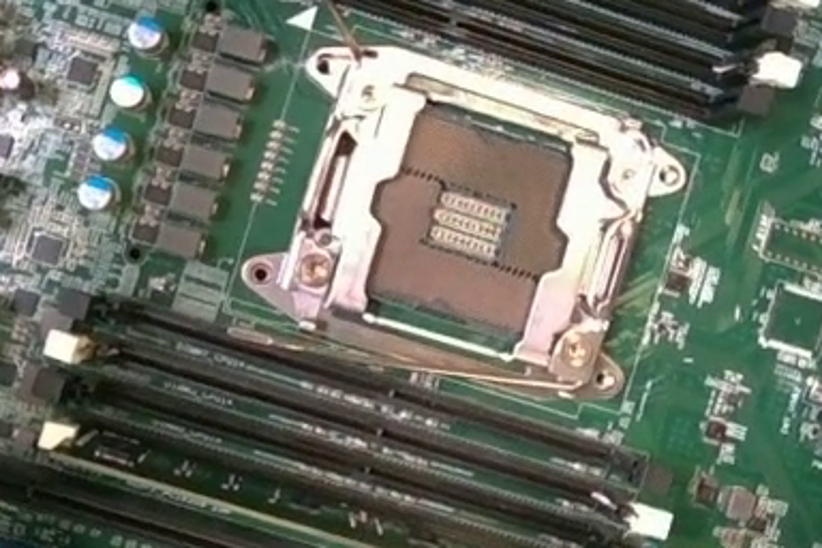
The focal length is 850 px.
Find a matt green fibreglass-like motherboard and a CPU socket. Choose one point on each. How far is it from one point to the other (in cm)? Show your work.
Matt green fibreglass-like motherboard: at (797, 317), depth ≈ 22.3 cm
CPU socket: at (469, 225), depth ≈ 22.0 cm
Offset in the image plane ≈ 9.1 cm
Depth offset = 22.3 - 22.0 = 0.3 cm
Straight-line distance = sqrt(offset in the image plane^2 + depth offset^2) = sqrt(9.1^2 + 0.3^2) = 9.1 cm
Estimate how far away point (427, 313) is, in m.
0.22
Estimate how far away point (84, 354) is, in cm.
20.2
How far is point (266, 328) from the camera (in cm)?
21.9
